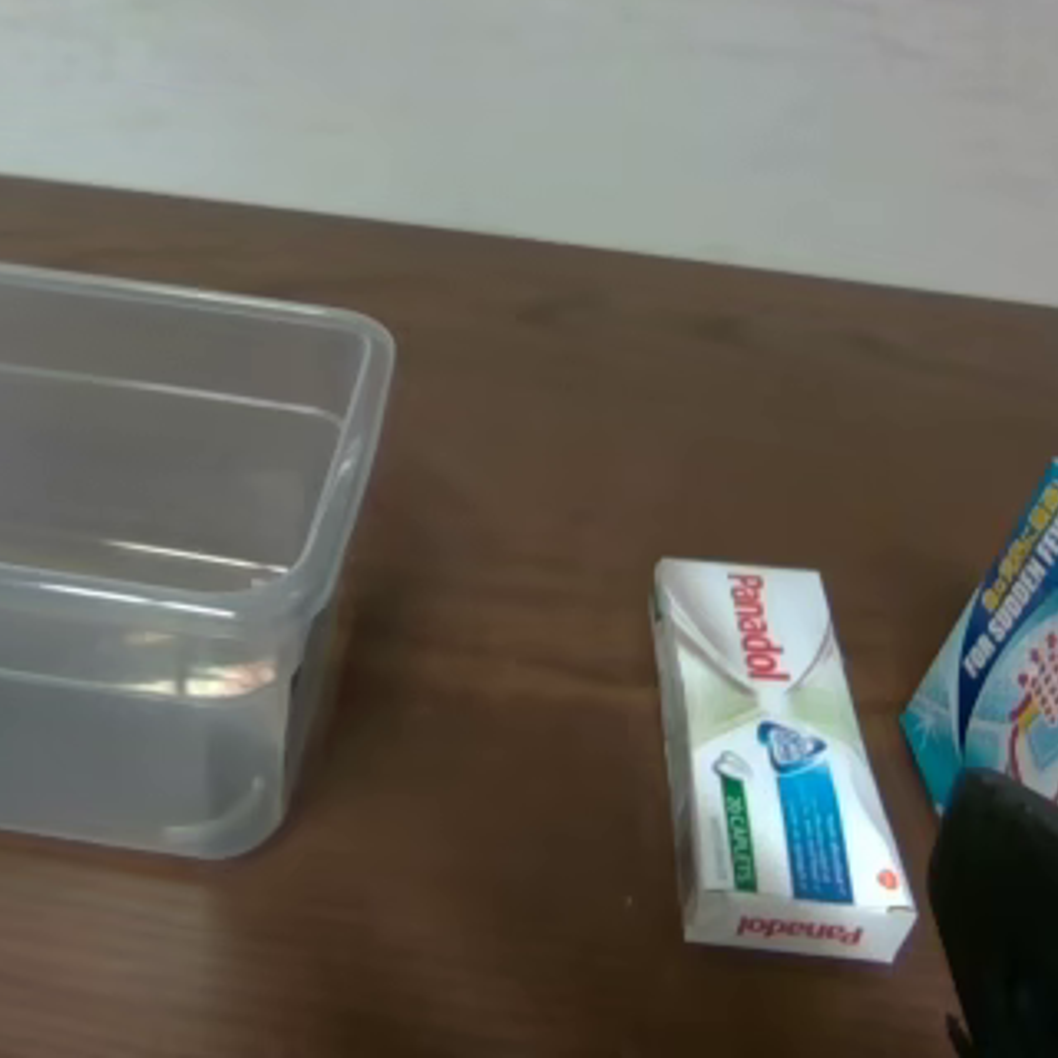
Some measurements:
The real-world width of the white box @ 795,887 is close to 5.1 cm.
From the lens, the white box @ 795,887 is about 25.3 cm away.
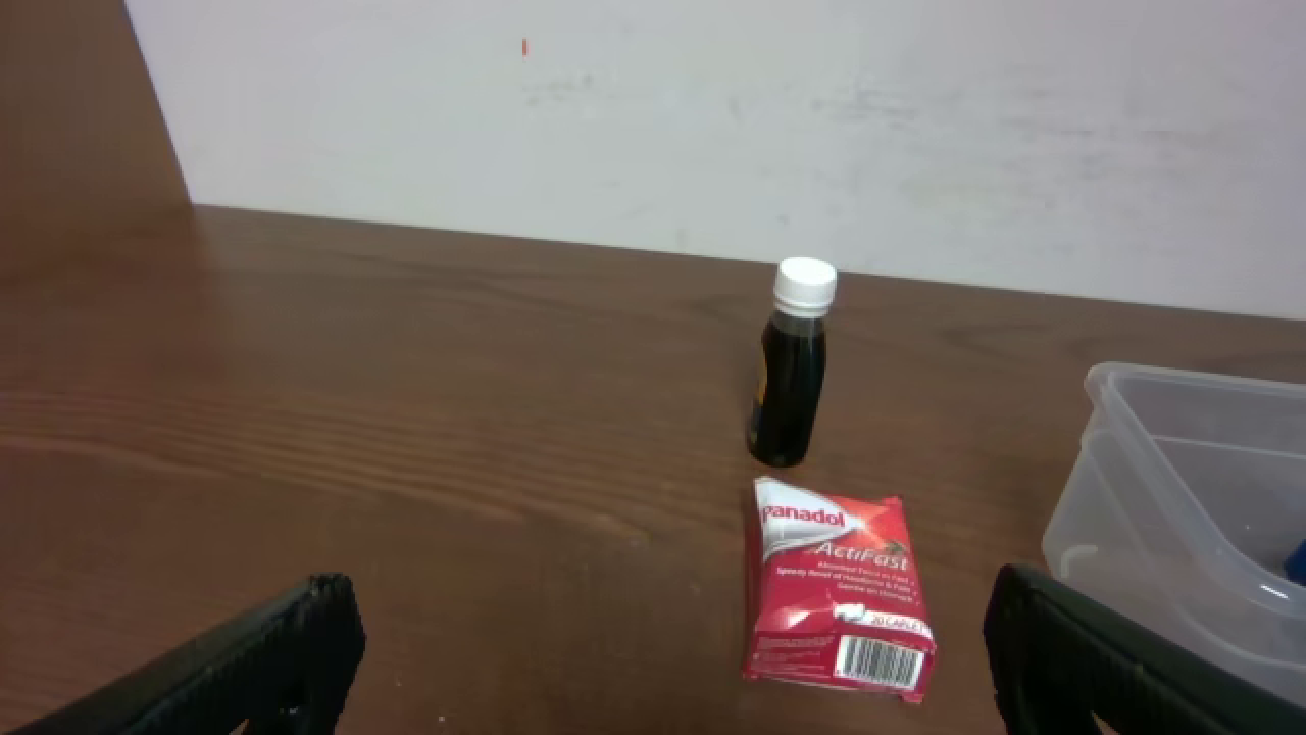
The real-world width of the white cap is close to 2.7 cm.
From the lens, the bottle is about 33.9 cm away.
